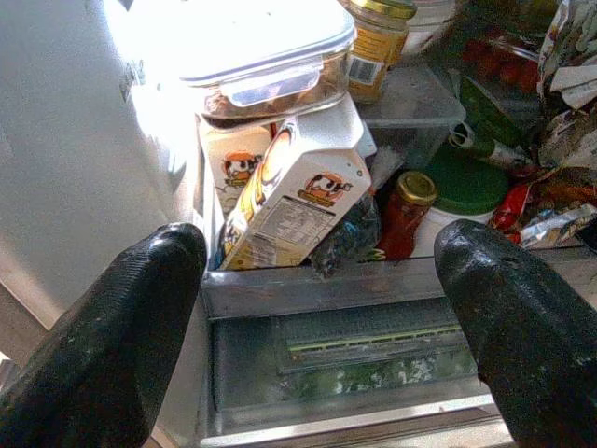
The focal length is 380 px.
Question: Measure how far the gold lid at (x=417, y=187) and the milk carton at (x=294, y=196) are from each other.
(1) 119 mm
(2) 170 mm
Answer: 1

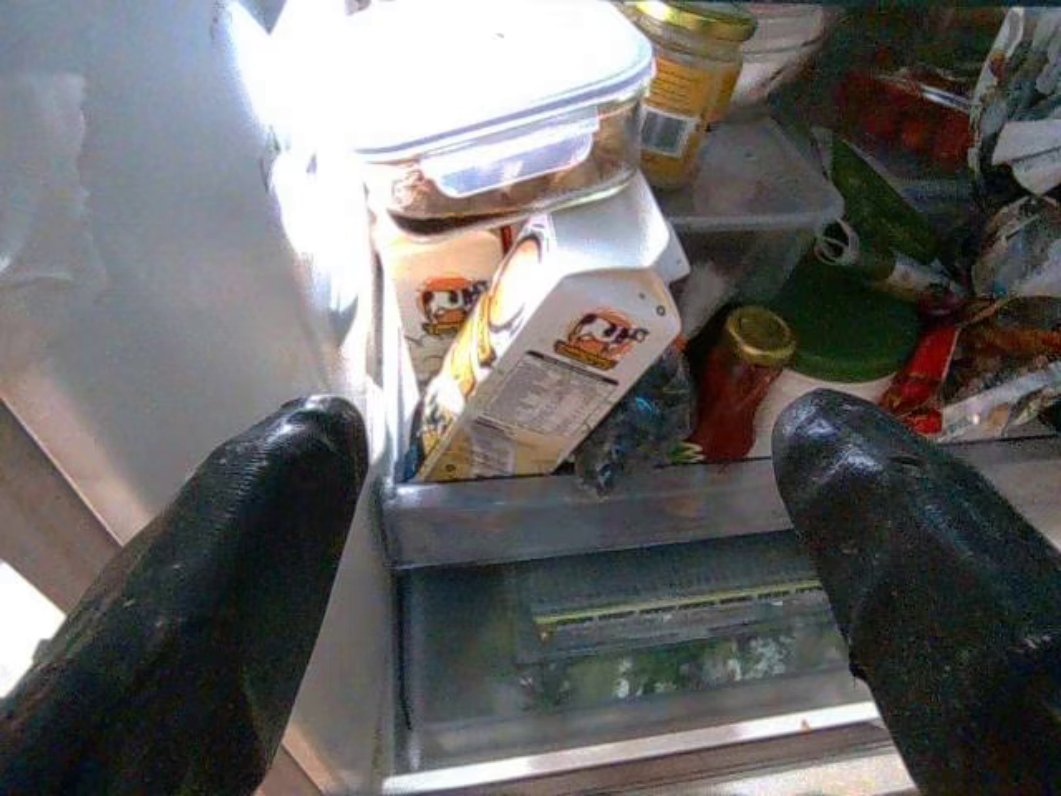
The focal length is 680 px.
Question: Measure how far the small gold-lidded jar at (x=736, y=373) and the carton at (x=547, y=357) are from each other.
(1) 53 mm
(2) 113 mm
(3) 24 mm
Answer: 2

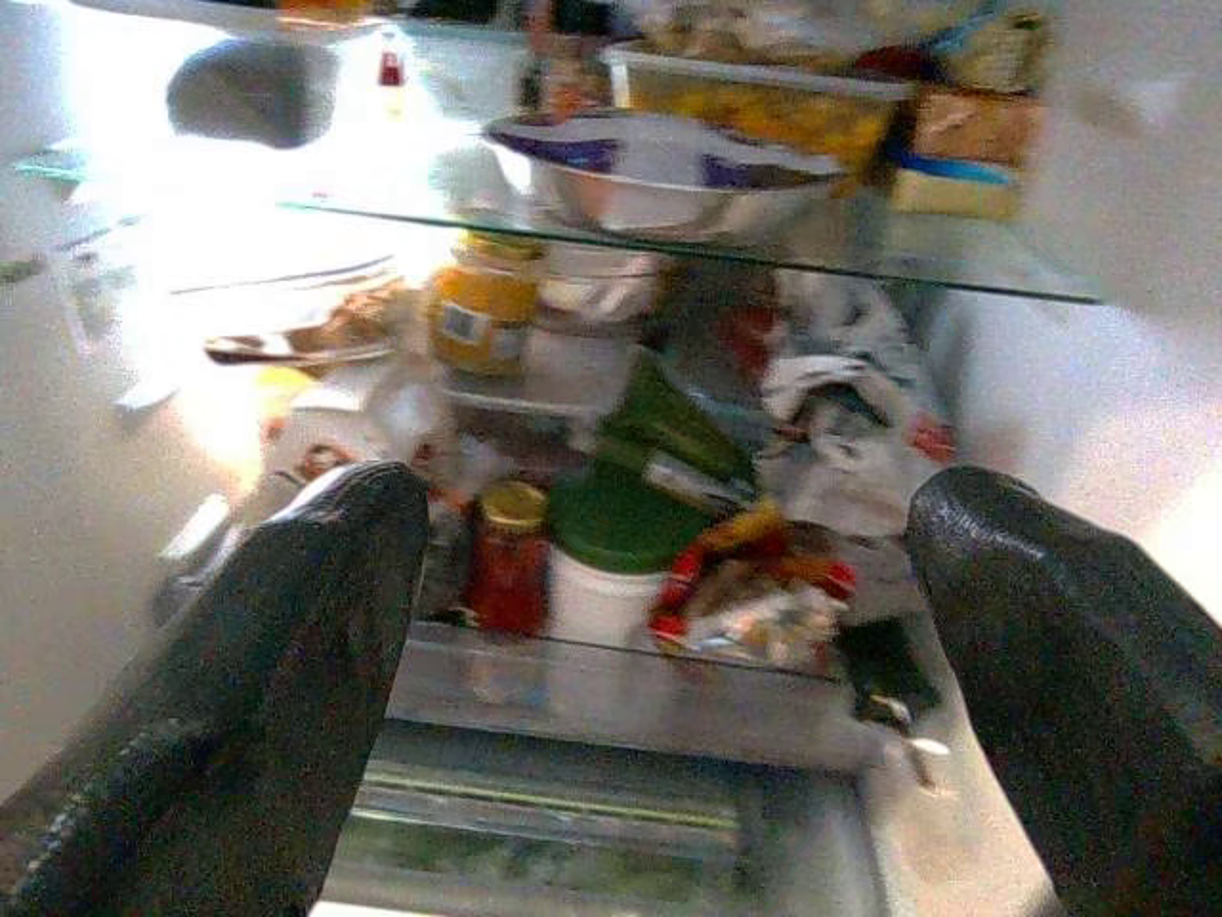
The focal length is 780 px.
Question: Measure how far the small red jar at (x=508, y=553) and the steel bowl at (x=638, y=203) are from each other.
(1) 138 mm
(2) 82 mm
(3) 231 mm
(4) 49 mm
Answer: 3

